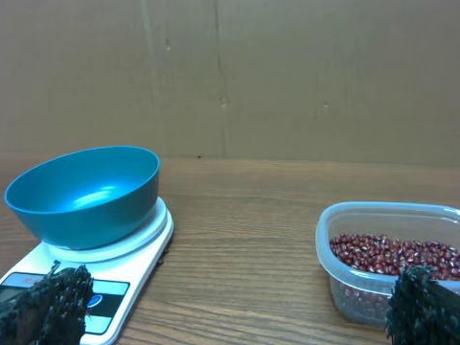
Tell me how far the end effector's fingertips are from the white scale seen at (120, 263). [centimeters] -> 29.1 cm
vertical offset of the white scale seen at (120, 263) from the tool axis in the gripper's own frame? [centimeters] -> down 16.3 cm
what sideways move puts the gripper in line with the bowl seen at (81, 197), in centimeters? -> left 22.6 cm
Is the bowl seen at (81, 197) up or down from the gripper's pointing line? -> down
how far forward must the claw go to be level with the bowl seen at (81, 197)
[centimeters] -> 29.9 cm
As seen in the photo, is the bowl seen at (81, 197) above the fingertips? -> yes
